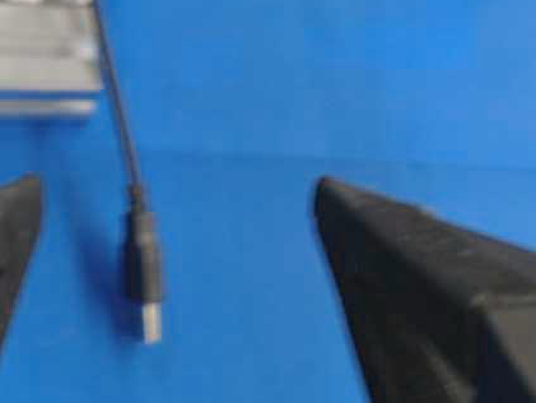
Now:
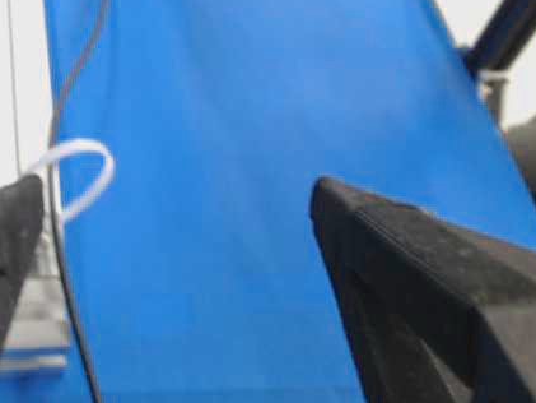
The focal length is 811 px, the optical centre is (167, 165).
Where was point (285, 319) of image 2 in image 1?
[358, 76]
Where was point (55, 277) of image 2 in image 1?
[85, 1]
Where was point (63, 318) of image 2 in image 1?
[92, 53]
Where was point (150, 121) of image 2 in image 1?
out of view
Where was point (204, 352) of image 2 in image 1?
[258, 107]
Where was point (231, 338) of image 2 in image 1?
[291, 93]
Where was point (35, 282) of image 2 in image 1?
[59, 6]
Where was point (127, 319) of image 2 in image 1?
[170, 60]
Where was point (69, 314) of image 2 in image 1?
[100, 49]
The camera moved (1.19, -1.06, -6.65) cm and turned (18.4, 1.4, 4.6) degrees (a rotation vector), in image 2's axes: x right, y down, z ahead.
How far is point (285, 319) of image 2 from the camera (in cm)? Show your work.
In image 1: (358, 76)
Lens distortion: small
Without the rotation = (358, 76) rotated by (-18.4, -1.4, -4.6) degrees = (342, 324)
Parallax in x = 342 - 285 = 57 px
Pixels from centre = 342 - 167 = 175 px
Depth = (focal length · move right - pixels from centre · move ahead) / parallax = (811 · 1.19 - 175 · (-6.65)) / 57 = (965.09 - (-1163.75)) / 57 = 2128.84 / 57 = 37.3 cm
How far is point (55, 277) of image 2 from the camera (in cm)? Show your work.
In image 1: (85, 1)
Lens distortion: small
Without the rotation = (85, 1) rotated by (-18.4, -1.4, -4.6) degrees = (64, 272)
Parallax in x = 64 - 55 = 9 px, too small to triangulate
Estimated depth ≈ 32.9 cm
